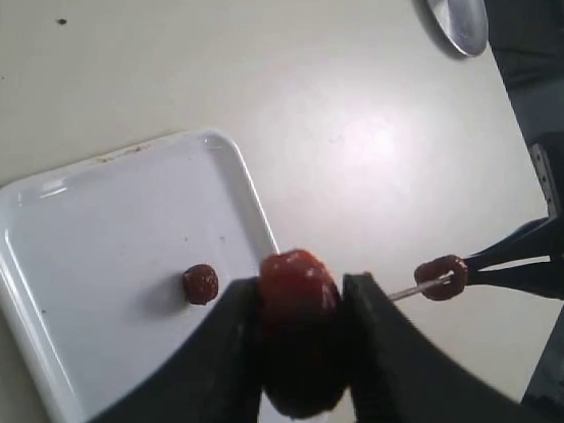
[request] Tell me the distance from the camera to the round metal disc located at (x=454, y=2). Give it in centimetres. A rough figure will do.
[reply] 77cm
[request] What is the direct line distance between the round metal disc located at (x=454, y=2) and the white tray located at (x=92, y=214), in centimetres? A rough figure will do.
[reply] 68cm
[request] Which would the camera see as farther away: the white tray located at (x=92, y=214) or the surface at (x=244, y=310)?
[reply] the white tray located at (x=92, y=214)
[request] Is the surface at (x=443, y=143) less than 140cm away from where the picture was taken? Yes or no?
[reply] yes
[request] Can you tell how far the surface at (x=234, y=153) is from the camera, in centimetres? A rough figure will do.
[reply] 41cm
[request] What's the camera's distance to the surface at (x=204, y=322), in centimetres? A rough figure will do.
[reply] 10cm
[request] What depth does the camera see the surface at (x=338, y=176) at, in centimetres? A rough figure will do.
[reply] 50cm
